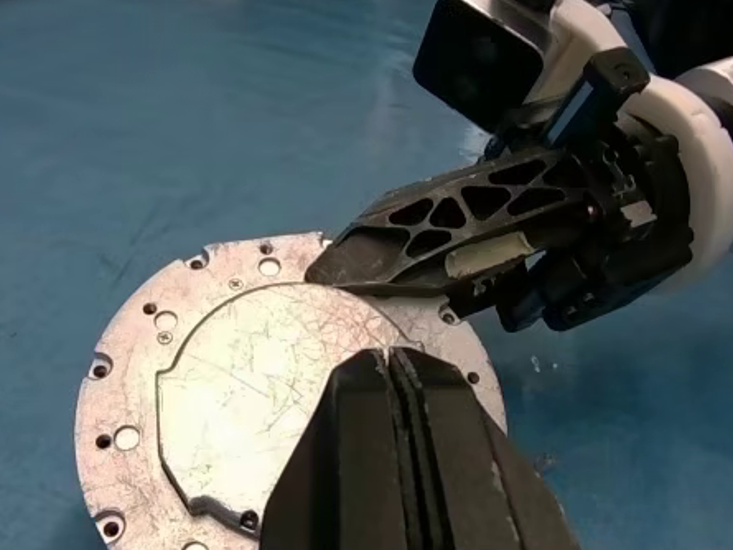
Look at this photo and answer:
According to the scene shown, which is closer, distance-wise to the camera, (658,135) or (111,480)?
(111,480)

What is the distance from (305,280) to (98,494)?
0.063m

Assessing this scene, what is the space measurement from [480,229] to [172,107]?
0.295m

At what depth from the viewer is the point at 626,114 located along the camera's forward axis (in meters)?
0.192

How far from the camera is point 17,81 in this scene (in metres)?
0.397

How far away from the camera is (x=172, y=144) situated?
0.352 meters

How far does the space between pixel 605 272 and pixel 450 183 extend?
5.1 centimetres

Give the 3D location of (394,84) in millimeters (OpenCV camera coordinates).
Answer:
(21, -144, 503)

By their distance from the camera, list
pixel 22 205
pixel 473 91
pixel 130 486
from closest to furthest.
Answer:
pixel 130 486 < pixel 473 91 < pixel 22 205

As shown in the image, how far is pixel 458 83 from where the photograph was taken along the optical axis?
0.737 ft

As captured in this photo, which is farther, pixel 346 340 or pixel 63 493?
pixel 63 493

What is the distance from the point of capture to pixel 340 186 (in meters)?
0.338

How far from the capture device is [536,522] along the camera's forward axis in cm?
6.4

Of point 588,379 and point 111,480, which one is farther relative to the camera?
point 588,379

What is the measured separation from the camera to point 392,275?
149 millimetres

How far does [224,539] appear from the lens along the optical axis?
0.119 meters

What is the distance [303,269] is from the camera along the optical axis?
0.152 metres

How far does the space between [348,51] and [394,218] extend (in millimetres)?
442

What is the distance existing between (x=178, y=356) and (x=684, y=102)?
0.152 metres

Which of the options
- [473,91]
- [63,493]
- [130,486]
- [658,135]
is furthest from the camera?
[473,91]

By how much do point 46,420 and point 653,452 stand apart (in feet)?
0.621

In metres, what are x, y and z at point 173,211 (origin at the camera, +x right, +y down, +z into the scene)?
(-0.087, -0.028, 0.291)

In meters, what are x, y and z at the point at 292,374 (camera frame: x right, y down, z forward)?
(-0.015, 0.021, 0.132)
